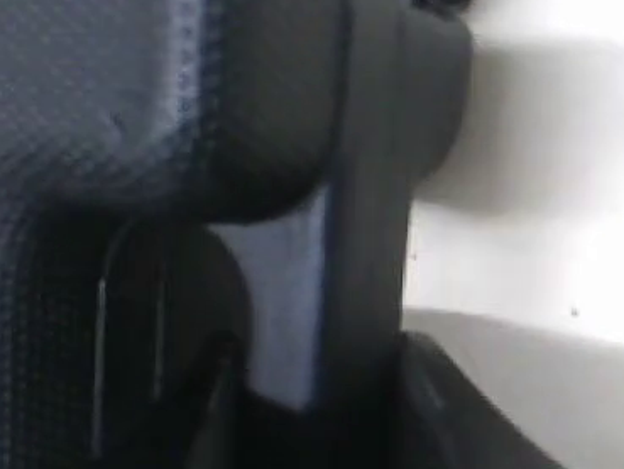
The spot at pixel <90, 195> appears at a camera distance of 9cm.
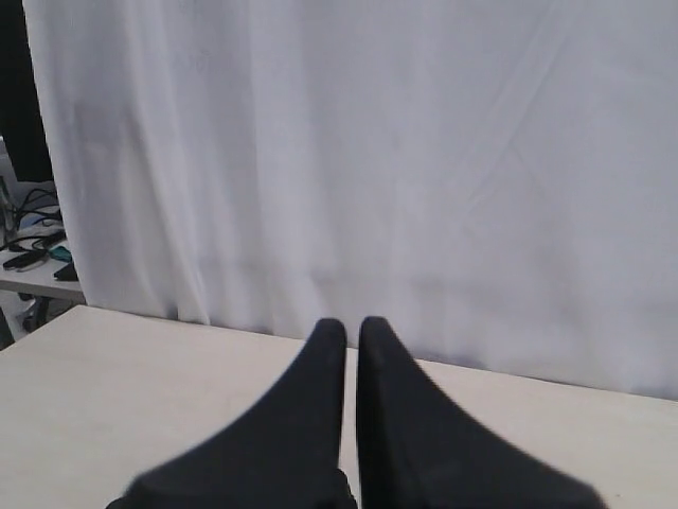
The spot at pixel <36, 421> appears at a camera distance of 65cm.
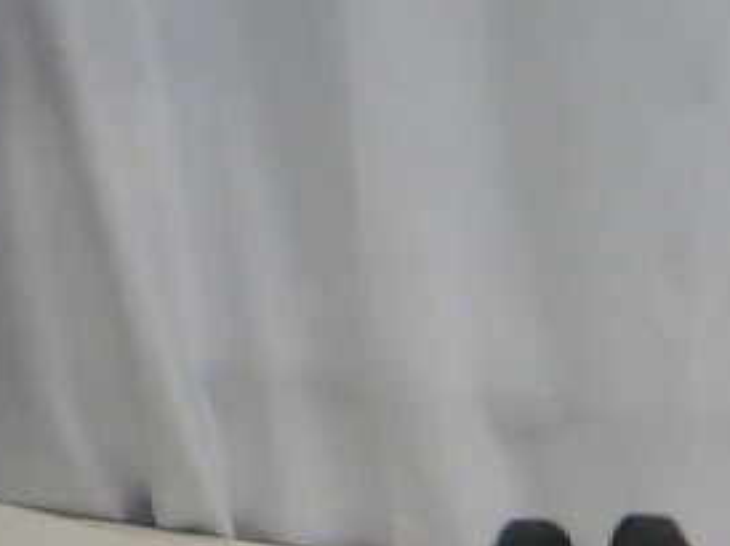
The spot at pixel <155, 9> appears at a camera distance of 75cm.
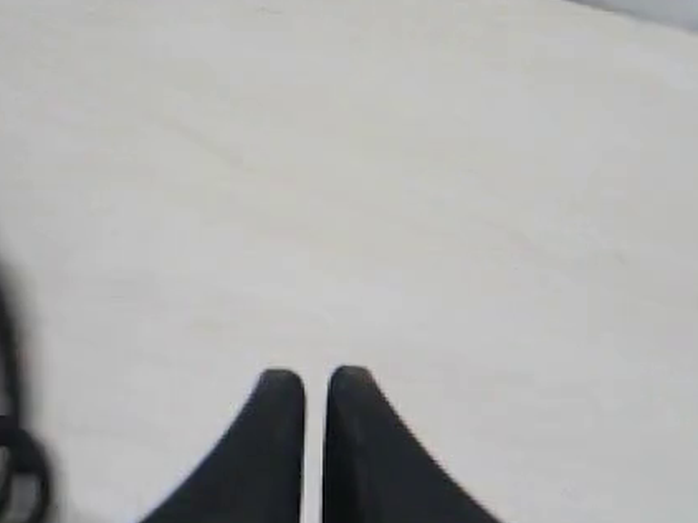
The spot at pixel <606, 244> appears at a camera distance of 35cm.
